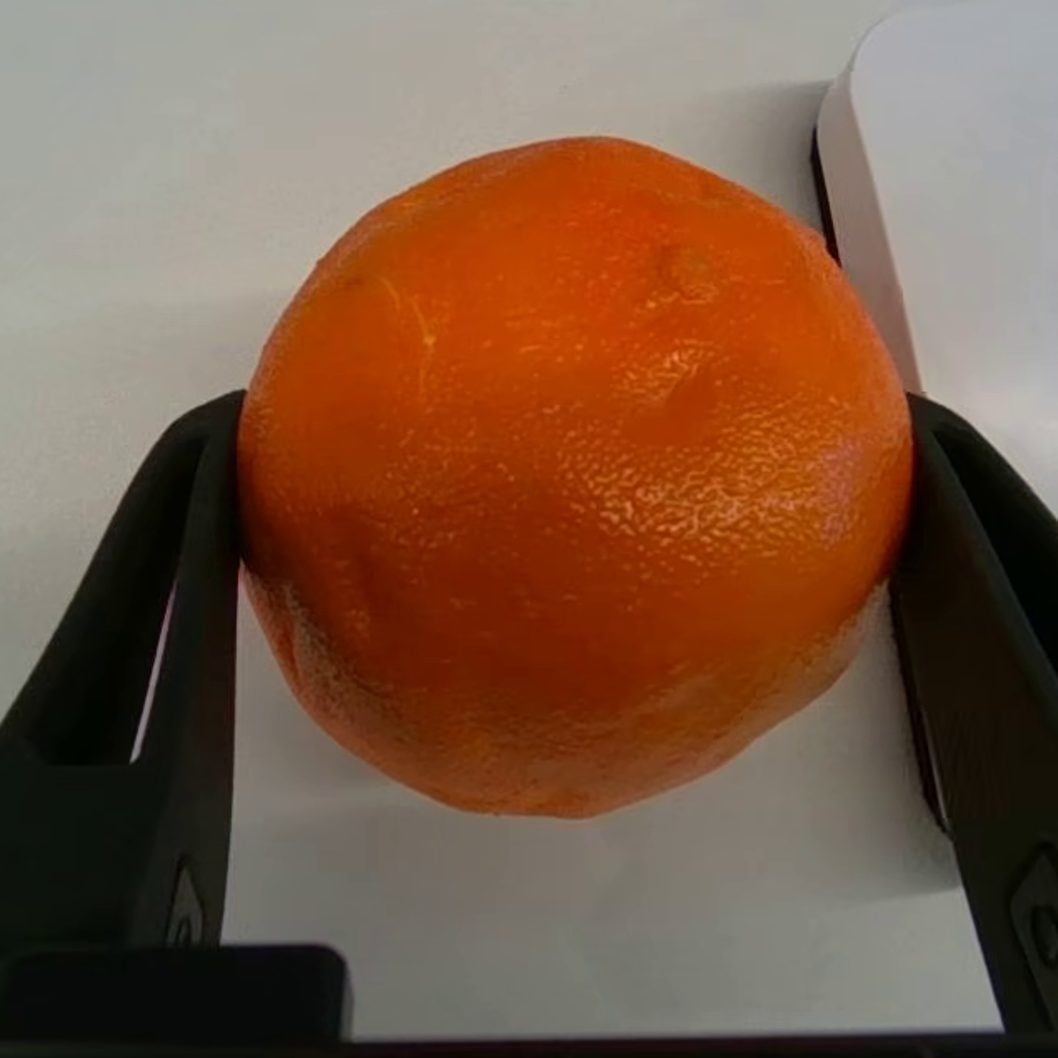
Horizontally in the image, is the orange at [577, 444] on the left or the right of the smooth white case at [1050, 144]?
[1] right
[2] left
[2]
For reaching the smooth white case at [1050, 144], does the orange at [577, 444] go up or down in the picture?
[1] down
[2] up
[2]
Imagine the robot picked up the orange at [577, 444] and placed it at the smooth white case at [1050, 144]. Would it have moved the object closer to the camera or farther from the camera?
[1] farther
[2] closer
[1]
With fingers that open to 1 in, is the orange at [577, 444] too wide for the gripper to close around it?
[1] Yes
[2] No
[1]
